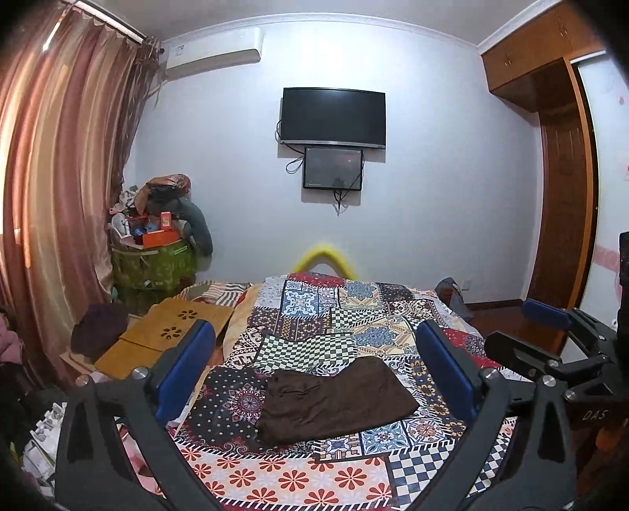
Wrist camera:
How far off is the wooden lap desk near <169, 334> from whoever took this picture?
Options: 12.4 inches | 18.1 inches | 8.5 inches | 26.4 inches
26.4 inches
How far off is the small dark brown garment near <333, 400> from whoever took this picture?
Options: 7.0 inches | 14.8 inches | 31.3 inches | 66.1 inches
14.8 inches
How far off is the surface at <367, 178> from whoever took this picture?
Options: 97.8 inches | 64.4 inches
64.4 inches
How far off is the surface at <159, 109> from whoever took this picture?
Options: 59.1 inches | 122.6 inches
59.1 inches
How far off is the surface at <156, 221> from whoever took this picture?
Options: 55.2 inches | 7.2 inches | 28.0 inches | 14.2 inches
55.2 inches
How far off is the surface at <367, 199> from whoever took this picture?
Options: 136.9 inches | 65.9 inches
65.9 inches
